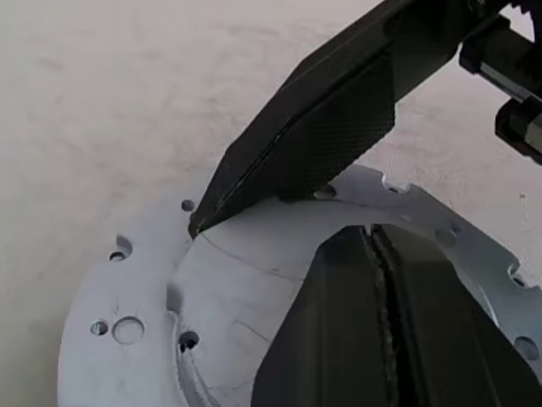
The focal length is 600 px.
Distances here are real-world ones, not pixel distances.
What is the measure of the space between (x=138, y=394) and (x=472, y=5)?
3.74 inches

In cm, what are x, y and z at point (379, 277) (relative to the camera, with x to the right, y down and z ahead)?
(1.4, 1.0, 7.7)

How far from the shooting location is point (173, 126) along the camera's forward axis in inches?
7.41

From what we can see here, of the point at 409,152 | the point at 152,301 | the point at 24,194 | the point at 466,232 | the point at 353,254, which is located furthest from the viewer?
the point at 409,152

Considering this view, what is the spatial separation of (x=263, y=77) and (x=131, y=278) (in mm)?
121

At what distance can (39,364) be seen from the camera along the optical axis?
12.6cm

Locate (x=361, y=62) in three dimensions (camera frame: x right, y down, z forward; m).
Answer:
(0.017, -0.027, 0.111)

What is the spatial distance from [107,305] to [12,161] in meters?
0.08

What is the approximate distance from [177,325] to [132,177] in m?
0.08

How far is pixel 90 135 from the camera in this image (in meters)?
0.18

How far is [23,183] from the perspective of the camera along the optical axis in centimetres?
16.1

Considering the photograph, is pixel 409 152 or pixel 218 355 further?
pixel 409 152

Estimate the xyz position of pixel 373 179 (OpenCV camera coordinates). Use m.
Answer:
(0.024, -0.006, 0.138)

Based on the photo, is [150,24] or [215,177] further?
[150,24]

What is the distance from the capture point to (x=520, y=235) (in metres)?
0.18

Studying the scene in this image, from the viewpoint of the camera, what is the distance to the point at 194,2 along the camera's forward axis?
24.5cm

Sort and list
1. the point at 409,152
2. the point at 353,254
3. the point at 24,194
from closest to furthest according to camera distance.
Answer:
the point at 353,254, the point at 24,194, the point at 409,152

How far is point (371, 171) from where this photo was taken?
5.52 inches

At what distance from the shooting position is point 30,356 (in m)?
0.13

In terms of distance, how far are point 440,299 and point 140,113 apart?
0.14m

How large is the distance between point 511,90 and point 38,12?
6.84 inches

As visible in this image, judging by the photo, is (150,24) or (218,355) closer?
(218,355)

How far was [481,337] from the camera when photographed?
0.220 feet
